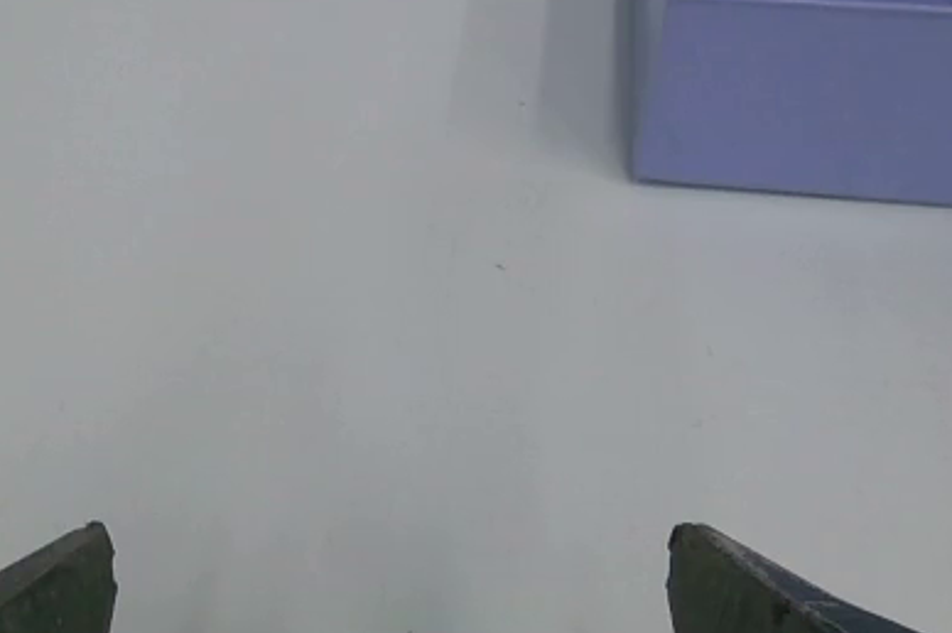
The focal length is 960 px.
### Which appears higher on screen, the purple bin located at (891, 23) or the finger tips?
The purple bin located at (891, 23)

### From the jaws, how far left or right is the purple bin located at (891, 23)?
Right: 15 centimetres

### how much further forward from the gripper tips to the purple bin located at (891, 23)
Approximately 19 centimetres

